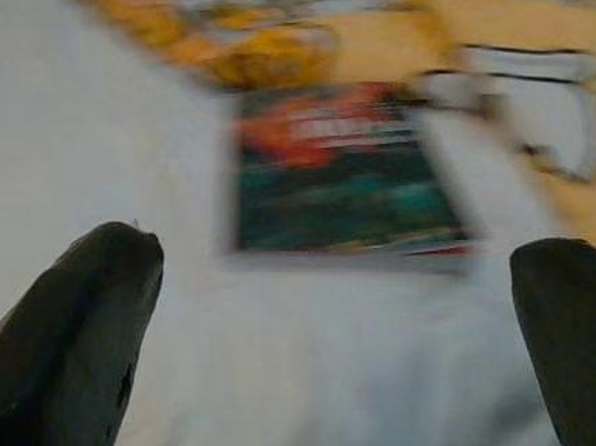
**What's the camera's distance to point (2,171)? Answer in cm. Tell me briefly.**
Point (2,171) has a depth from the camera of 36.9 centimeters.

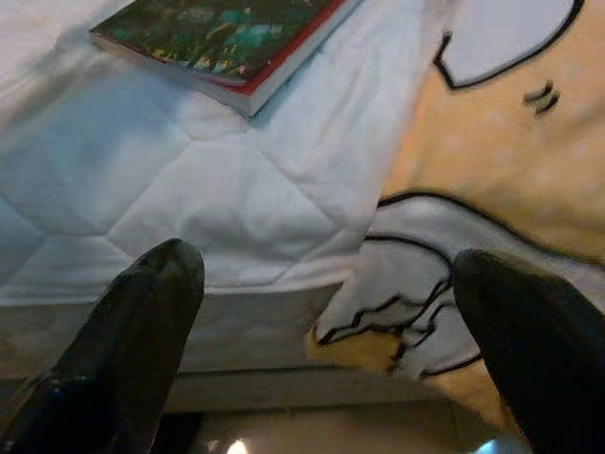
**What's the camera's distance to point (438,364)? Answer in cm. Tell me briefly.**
Point (438,364) has a depth from the camera of 32.6 centimeters.

